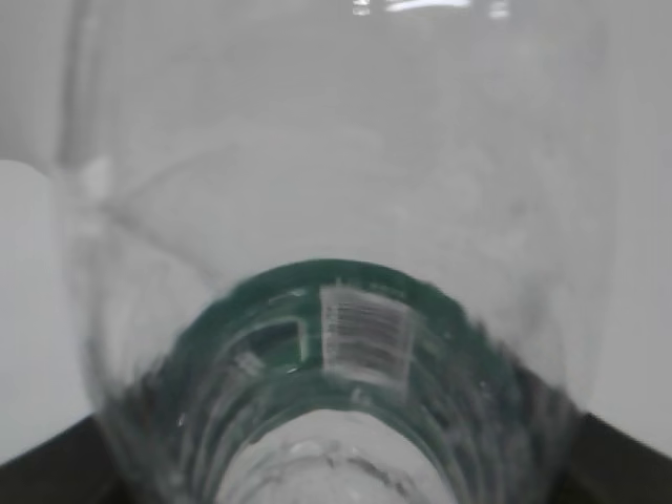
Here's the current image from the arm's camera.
What is the depth value of point [447, 70]?
1) 9.9 centimetres 2) 15.4 centimetres 3) 37.1 centimetres 4) 23.9 centimetres

3)

what is distance of point [605, 329] to the camera
1) 8.2 centimetres 2) 23.5 centimetres 3) 39.8 centimetres 4) 13.8 centimetres

3)

Please tell me the depth of point [595, 452] as seen from the camera.
1) 4.4 centimetres 2) 6.9 centimetres

2)

Is point [89, 465] or is point [543, 57] the farther one from the camera?
1) point [89, 465] 2) point [543, 57]

2)

Is point [450, 39] more remote from the camera than point [42, 483]?
1) Yes 2) No

1)

